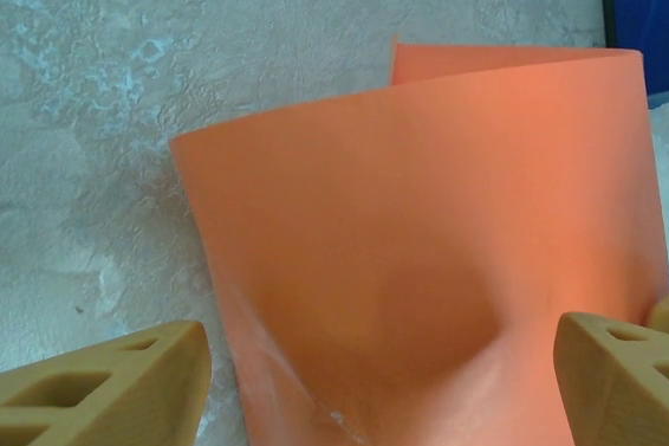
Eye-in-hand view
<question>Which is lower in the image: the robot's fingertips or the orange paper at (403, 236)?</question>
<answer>the robot's fingertips</answer>
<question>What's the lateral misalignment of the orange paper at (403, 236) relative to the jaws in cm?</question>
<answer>right: 0.5 centimeters</answer>
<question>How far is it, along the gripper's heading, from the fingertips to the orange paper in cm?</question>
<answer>0.8 centimeters</answer>
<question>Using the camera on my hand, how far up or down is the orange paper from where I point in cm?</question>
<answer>up: 1.9 centimeters</answer>
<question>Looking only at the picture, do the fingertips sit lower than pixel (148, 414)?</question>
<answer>no</answer>
